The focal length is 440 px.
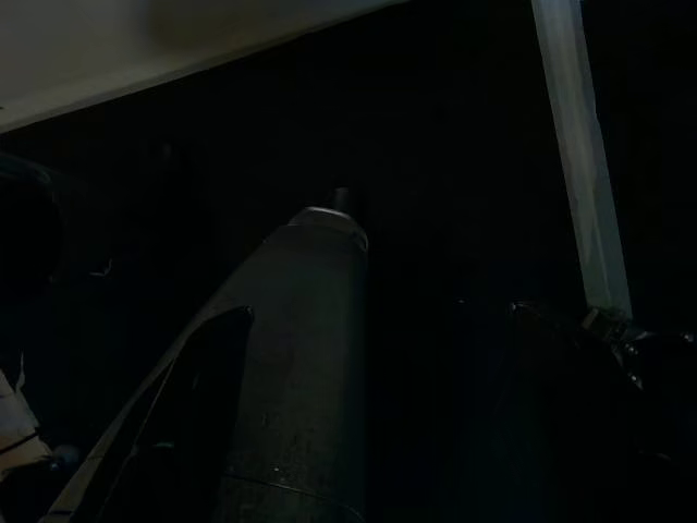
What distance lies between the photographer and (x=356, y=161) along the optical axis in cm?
52.3

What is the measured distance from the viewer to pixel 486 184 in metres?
0.50

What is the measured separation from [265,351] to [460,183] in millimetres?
435

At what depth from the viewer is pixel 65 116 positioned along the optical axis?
0.53 meters

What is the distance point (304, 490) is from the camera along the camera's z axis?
90 mm

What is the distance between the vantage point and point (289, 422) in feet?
0.33

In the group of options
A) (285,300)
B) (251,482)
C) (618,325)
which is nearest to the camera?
(251,482)

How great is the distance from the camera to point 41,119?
0.53 m

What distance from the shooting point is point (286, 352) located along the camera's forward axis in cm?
11.7

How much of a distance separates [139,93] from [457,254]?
41.8 centimetres

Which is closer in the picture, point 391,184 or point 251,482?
point 251,482

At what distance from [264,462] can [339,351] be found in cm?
4.1

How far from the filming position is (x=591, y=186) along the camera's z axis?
0.46 meters

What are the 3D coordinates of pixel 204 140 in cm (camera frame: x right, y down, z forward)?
(-17.2, -14.2, 53.1)

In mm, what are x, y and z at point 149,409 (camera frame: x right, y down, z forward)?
(-32, 25, 72)

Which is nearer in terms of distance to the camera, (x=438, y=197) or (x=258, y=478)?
(x=258, y=478)

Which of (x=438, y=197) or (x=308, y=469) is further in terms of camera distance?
(x=438, y=197)

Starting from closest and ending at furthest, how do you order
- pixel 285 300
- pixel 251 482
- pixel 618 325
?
1. pixel 251 482
2. pixel 285 300
3. pixel 618 325

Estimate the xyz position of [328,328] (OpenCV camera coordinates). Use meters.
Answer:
(-0.005, 0.021, 0.131)

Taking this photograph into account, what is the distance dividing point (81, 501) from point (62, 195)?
267 mm

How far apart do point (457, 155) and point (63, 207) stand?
0.39 metres

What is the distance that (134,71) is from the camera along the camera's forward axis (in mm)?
500

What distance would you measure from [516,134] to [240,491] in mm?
475
